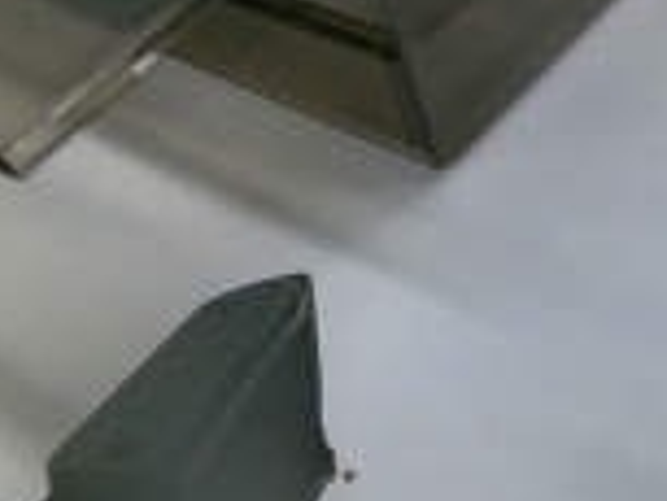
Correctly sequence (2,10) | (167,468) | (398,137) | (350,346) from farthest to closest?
(398,137) > (350,346) > (2,10) > (167,468)

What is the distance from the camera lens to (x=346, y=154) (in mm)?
238

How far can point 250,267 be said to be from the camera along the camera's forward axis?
0.735 ft

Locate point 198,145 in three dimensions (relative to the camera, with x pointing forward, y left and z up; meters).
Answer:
(0.259, 0.033, 0.027)

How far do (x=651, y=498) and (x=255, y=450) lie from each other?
95 millimetres

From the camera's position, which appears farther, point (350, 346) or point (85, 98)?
point (350, 346)

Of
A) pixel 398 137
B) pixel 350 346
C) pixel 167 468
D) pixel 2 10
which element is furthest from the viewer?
pixel 398 137

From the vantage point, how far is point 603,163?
8.23 inches

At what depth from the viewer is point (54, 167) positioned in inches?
10.66

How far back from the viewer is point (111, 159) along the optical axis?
10.48 inches

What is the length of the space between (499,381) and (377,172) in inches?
2.74

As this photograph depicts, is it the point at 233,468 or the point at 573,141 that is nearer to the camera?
the point at 233,468

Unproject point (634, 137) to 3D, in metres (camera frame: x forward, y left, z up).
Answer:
(0.211, -0.069, 0.026)

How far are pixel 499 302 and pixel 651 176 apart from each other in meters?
0.05

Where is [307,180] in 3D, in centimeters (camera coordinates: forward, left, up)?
(23.6, 0.5, 1.7)

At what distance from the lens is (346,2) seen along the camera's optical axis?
200 mm

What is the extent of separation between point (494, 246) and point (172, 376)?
0.13 meters

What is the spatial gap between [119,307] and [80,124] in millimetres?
75

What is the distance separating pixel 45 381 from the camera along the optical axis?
222mm

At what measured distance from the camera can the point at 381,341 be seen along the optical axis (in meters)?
0.20

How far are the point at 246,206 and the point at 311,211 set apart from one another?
0.058 feet

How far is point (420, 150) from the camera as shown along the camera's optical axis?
0.722 feet
